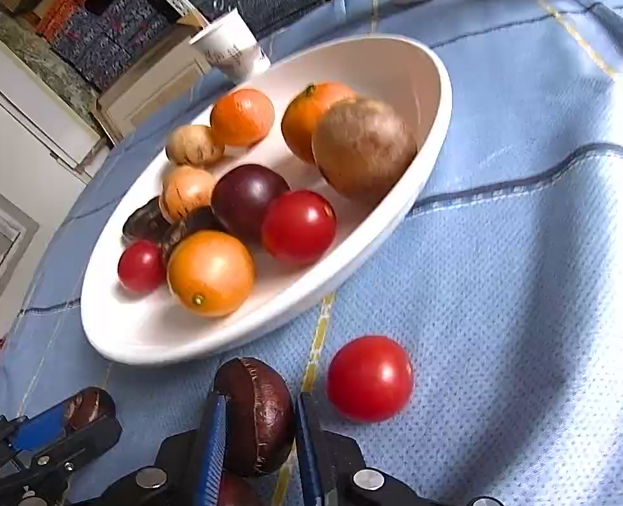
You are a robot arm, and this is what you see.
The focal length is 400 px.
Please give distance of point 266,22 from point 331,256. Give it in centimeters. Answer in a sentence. That's roughly 133.3 cm.
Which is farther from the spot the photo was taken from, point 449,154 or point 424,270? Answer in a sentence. It's point 449,154.
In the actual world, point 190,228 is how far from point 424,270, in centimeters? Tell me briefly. ~12.6 cm
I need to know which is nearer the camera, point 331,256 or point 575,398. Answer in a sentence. Point 575,398 is closer.
